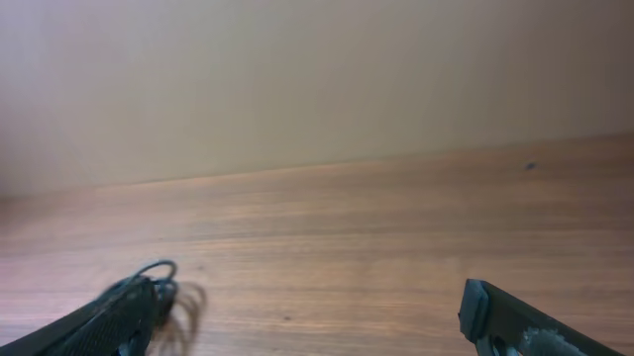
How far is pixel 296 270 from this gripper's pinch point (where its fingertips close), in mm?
296

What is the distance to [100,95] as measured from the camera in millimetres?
661

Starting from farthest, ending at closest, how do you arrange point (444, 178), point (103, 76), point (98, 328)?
point (103, 76) → point (444, 178) → point (98, 328)

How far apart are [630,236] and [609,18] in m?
0.340

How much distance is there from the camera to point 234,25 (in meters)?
0.556

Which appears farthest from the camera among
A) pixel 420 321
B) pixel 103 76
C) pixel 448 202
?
pixel 103 76

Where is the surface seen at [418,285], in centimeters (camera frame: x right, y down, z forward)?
(10.7, 11.1, 32.6)

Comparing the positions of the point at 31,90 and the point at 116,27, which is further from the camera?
the point at 31,90

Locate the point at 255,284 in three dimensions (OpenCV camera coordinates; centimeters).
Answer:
(-6.8, 12.5, 37.2)

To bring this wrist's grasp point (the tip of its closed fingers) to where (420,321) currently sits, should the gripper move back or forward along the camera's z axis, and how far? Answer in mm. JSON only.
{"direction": "forward", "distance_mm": 194}

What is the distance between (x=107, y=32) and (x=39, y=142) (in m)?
0.351

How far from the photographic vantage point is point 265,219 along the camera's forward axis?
19.66 inches

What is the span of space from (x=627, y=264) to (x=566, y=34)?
36.2 cm

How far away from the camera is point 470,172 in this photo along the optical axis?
510 mm

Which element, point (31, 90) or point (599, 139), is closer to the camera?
point (599, 139)

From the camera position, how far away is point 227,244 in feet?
1.491

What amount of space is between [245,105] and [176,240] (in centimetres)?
28.1

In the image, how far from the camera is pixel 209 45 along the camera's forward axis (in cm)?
57.9

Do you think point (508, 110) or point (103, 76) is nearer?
point (508, 110)

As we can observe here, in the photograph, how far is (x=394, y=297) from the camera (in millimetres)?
318

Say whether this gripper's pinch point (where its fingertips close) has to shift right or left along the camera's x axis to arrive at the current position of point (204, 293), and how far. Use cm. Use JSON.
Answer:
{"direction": "left", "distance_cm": 12.8}

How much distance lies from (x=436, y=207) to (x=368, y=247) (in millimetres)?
123

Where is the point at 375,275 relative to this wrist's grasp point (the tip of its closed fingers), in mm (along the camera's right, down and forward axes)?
(68, 73, 255)

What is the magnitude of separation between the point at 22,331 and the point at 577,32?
0.845 metres

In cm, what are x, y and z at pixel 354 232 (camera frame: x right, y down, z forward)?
(5.3, 7.4, 42.6)

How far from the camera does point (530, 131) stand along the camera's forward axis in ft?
1.828

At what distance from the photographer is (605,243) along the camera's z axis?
0.329m
